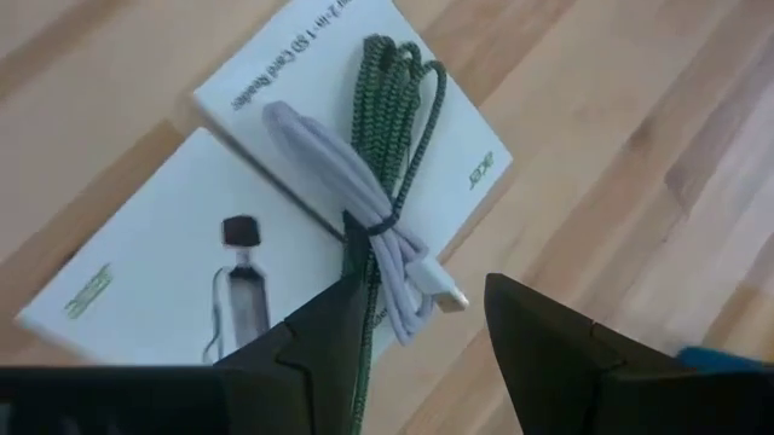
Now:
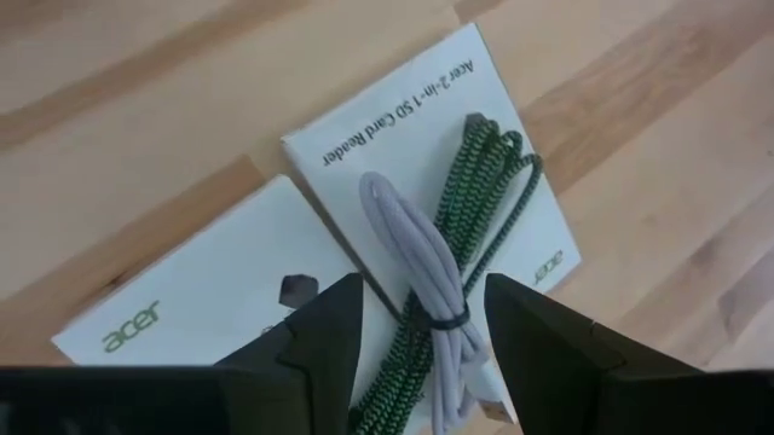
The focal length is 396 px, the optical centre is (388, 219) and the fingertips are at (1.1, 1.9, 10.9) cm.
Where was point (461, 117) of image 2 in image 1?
[359, 42]
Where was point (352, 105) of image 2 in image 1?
[249, 48]
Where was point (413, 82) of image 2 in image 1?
[302, 16]
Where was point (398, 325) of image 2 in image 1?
[343, 246]
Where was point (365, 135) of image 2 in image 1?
[268, 75]
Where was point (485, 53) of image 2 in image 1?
out of view
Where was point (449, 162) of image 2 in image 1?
[353, 83]
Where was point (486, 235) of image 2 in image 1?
[409, 147]
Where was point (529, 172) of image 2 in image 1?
[435, 79]
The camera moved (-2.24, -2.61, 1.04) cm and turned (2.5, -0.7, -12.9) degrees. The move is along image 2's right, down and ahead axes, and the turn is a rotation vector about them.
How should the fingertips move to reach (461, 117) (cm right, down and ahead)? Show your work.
Match in image 1: (359, 42)
Lens distortion: small
Corrected for the turn = (359, 42) rotated by (-2.5, 0.7, 12.9) degrees = (402, 61)
Disparity in x = 402 − 461 = -59 px
Pixels from centre = 402 − 388 = 14 px
Depth = (focal length × move right − pixels from centre × move ahead) ÷ disparity = (396 × (-2.24) − 14 × 1.04) ÷ (-59) = (-887.04 − 14.56) ÷ (-59) = -901.6 ÷ (-59) = 15.3 cm
Right of the camera = (x − centre x) × depth ÷ focal length = (461 − 388) × 15.3 ÷ 396 = 2.8 cm
Down from the camera = (y − centre y) × depth ÷ focal length = (117 − 219) × 15.3 ÷ 396 = -3.9 cm
From the fingertips = (right, down, depth) − fingertips = (2.8, -3.9, 15.3) − (1.1, 1.9, 10.9) = (1.7, -5.8, 4.4) cm
Between the fingers? no
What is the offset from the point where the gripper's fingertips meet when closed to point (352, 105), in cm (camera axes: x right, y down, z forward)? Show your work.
Match in image 1: (249, 48)
Lens distortion: small
Corrected for the turn = (249, 48) rotated by (-2.5, 0.7, 12.9) degrees = (296, 43)
Disparity in y = 43 − 105 = -62 px
Pixels from centre = 43 − 219 = -176 px
Depth = (focal length × move down − pixels from centre × move ahead) ÷ disparity = (396 × (-2.61) − (-176) × 1.04) ÷ (-62) = (-1033.56 − (-183.04)) ÷ (-62) = -850.52 ÷ (-62) = 13.7 cm
Right of the camera = (x − centre x) × depth ÷ focal length = (352 − 388) × 13.7 ÷ 396 = -1.2 cm
Down from the camera = (y − centre y) × depth ÷ focal length = (105 − 219) × 13.7 ÷ 396 = -3.9 cm
From the fingertips = (right, down, depth) − fingertips = (-1.2, -3.9, 13.7) − (1.1, 1.9, 10.9) = (-2.3, -5.8, 2.8) cm
Between the fingers? no
